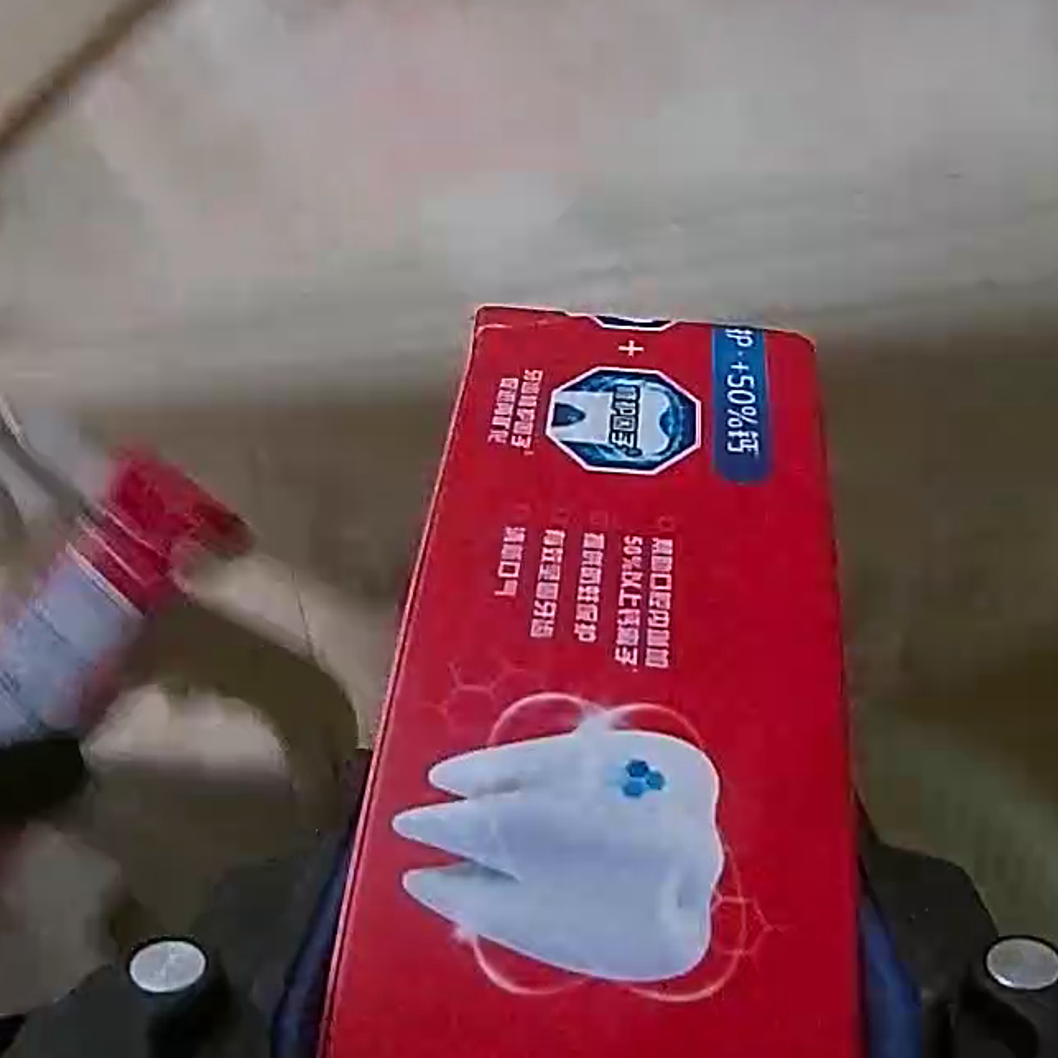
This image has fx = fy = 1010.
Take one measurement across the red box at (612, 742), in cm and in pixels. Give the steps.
Actual size ≈ 4.7 cm
Edge pixels: (380, 732), (847, 754)
Size in the image = √((847 - 380)² + (754 - 732)²) = 468 px
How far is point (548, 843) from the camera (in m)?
0.091
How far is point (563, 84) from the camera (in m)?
0.249
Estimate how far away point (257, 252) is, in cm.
25.5
